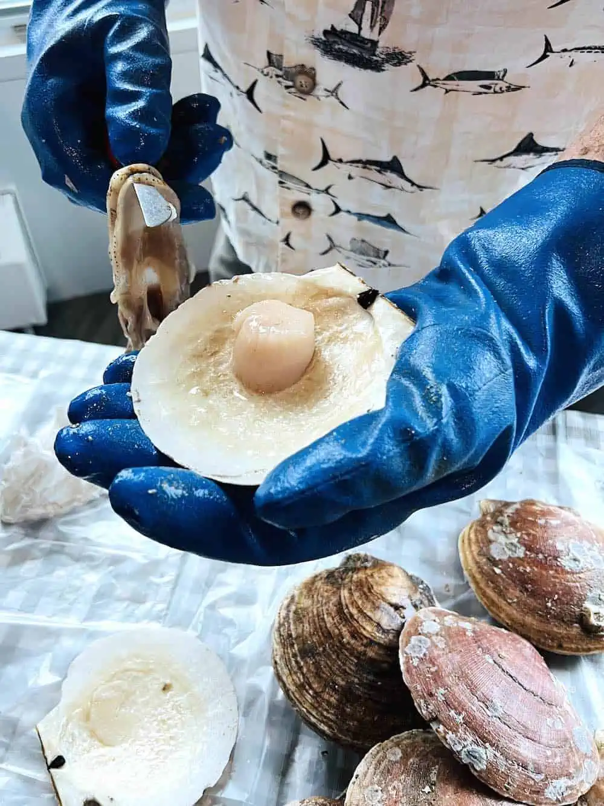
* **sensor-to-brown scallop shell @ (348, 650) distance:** 0.52m
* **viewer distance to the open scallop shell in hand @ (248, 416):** 0.47m
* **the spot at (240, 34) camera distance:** 0.55m
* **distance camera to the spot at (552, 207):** 0.47m
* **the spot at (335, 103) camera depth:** 0.55m
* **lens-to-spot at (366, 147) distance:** 0.56m
